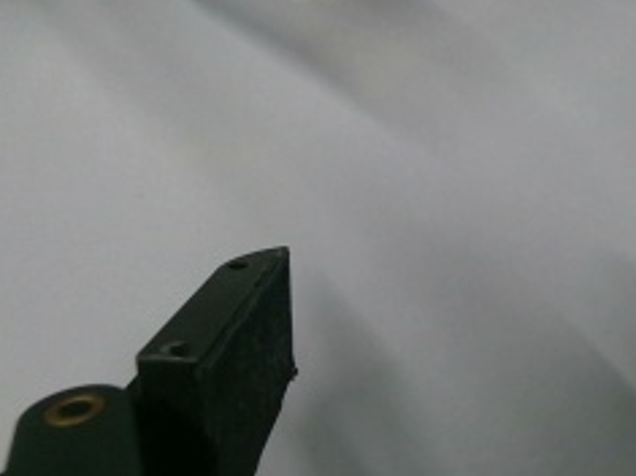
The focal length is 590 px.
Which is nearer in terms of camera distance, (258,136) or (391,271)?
(391,271)

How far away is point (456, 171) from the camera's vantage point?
0.441 ft

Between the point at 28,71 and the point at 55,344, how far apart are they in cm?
8.7

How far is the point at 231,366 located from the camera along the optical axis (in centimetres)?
7.1

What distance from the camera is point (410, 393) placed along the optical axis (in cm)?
11.1

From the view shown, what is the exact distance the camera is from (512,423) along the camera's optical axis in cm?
10.4

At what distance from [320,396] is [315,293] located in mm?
22

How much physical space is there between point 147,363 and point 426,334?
0.210 feet

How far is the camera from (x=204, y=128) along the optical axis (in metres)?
0.155

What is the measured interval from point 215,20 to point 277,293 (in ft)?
0.381

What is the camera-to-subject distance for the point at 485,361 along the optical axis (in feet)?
0.363

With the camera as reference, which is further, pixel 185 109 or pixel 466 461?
pixel 185 109

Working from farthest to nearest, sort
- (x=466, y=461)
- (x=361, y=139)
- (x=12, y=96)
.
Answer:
1. (x=12, y=96)
2. (x=361, y=139)
3. (x=466, y=461)

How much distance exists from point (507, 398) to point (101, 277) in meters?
0.090

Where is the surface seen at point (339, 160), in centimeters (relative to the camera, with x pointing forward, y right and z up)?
(14.2, 0.6, 1.8)

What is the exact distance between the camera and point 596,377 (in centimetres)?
10.5

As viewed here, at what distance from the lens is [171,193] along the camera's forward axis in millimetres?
146

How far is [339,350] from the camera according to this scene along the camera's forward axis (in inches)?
4.64

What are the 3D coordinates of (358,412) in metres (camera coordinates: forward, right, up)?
(0.111, 0.008, -0.033)

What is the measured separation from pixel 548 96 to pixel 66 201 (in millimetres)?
120

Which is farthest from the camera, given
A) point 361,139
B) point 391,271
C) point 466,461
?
point 361,139

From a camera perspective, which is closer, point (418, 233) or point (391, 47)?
point (418, 233)

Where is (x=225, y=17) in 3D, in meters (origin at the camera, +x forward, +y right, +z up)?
(0.176, -0.026, 0.064)
